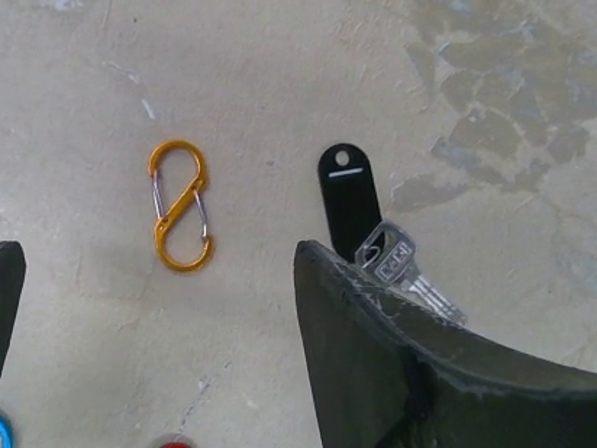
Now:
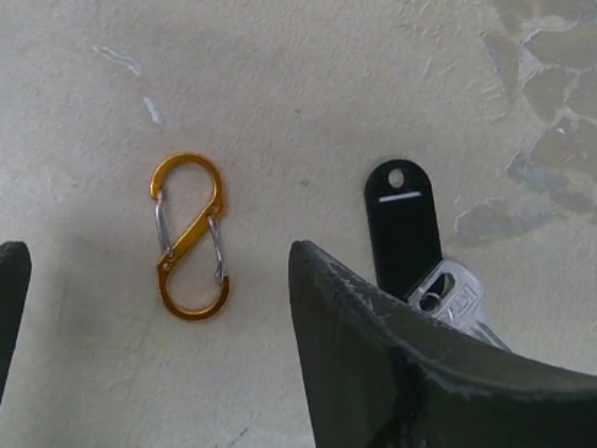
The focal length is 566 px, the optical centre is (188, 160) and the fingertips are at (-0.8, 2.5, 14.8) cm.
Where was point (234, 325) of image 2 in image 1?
[217, 276]
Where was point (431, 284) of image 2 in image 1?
[373, 241]
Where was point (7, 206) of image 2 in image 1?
[37, 185]
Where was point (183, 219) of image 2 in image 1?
[175, 192]
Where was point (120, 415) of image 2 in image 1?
[127, 352]
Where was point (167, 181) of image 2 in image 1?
[161, 163]
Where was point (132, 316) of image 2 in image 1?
[135, 271]
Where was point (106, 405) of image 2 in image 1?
[115, 344]
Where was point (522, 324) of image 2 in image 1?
[451, 273]
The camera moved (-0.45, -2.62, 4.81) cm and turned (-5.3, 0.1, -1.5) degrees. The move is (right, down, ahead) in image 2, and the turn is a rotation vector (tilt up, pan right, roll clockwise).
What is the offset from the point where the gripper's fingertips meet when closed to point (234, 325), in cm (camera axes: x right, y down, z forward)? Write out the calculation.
Match in image 1: (217, 276)
Lens distortion: small
Corrected for the turn = (217, 276) rotated by (5.3, -0.1, 1.5) degrees = (213, 223)
Parallax in y = 223 − 325 = -102 px
Pixels from centre = 223 − 160 = 63 px
Depth = (focal length × move down − pixels from centre × move ahead) / parallax = (566 × (-2.62) − 63 × 4.81) / (-102) = (-1482.92 − 303.03) / (-102) = -1785.95 / (-102) = 17.5 cm
Right of the camera = (x − centre x) × depth / focal length = (234 − 188) × 17.5 / 566 = 1.4 cm
Down from the camera = (y − centre y) × depth / focal length = (325 − 160) × 17.5 / 566 = 5.1 cm
Offset = (right, down, depth) − fingertips = (1.4, 5.1, 17.5) − (-0.8, 2.5, 14.8) = (2.2, 2.6, 2.7) cm
If I closed now, would that point be between the fingertips? no
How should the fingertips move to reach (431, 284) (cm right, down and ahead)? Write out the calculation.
Match in image 1: (373, 241)
Lens distortion: small
Corrected for the turn = (373, 241) rotated by (5.3, -0.1, 1.5) degrees = (369, 193)
Parallax in y = 193 − 284 = -91 px
Pixels from centre = 193 − 160 = 33 px
Depth = (focal length × move down − pixels from centre × move ahead) / parallax = (566 × (-2.62) − 33 × 4.81) / (-91) = (-1482.92 − 158.73) / (-91) = -1641.65 / (-91) = 18.0 cm
Right of the camera = (x − centre x) × depth / focal length = (431 − 188) × 18.0 / 566 = 7.7 cm
Down from the camera = (y − centre y) × depth / focal length = (284 − 160) × 18.0 / 566 = 3.9 cm
Offset = (right, down, depth) − fingertips = (7.7, 3.9, 18.0) − (-0.8, 2.5, 14.8) = (8.5, 1.4, 3.2) cm
If I closed now, would that point be between the fingertips? no
